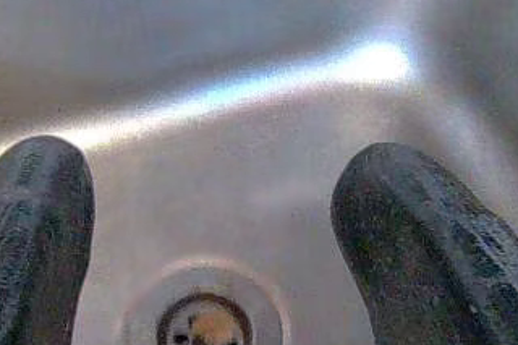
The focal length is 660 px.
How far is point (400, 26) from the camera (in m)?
0.385
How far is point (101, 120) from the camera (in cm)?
40.3
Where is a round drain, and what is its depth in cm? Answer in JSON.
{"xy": [203, 331], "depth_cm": 34.7}
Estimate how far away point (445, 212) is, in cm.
7.8
